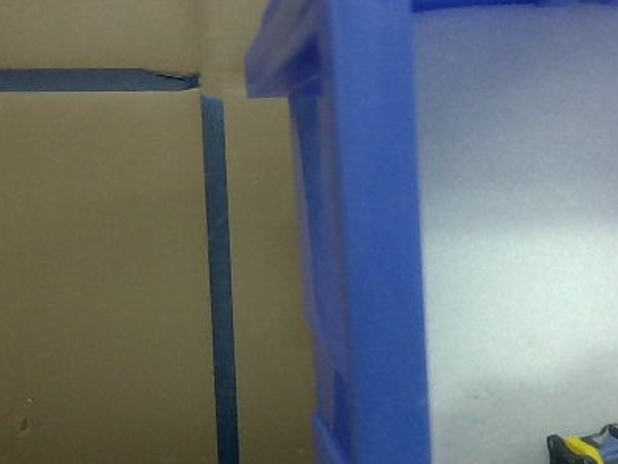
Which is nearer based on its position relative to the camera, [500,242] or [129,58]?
[500,242]

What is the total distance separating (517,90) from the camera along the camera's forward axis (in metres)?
0.22

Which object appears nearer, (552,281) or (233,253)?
(552,281)

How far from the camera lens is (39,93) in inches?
13.04

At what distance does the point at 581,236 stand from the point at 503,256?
0.03m

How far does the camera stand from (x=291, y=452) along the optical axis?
0.34 m

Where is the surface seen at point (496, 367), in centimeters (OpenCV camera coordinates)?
(6.1, 4.4, 22.8)

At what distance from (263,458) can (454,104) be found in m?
0.20

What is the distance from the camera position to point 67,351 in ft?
1.12

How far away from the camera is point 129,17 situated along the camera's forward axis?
0.33 m

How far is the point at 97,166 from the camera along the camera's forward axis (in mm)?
333

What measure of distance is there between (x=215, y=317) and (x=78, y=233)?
0.07 m

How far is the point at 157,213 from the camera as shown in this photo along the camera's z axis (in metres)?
0.34

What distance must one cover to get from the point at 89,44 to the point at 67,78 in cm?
1.8

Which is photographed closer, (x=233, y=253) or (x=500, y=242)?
(x=500, y=242)

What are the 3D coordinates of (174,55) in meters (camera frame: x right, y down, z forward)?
(-0.060, -0.079, 0.329)

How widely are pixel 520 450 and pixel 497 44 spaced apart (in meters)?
0.13

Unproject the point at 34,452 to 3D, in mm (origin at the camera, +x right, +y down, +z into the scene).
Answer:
(-131, 105, 344)

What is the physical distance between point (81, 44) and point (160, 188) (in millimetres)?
72

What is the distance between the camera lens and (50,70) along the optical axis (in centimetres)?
33.1

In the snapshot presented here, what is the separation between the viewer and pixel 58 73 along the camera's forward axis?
1.085ft
